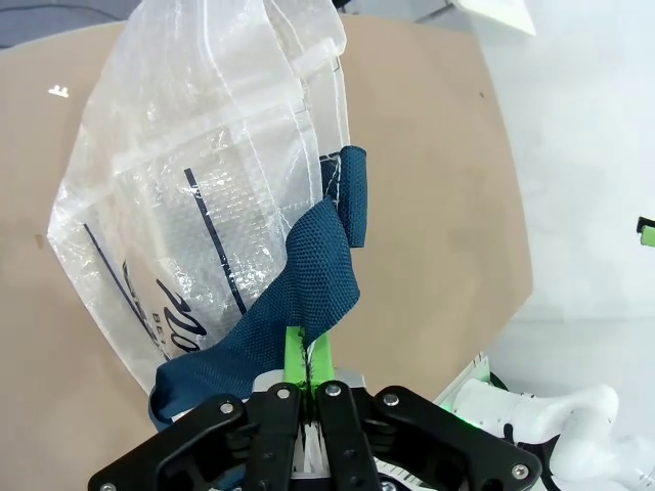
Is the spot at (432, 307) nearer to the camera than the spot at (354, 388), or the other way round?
the spot at (354, 388)

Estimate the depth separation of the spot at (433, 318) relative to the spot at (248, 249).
38.3 cm

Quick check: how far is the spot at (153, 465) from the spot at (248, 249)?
9.8 cm

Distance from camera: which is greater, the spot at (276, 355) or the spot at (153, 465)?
the spot at (276, 355)

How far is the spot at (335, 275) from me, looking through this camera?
12.6 cm

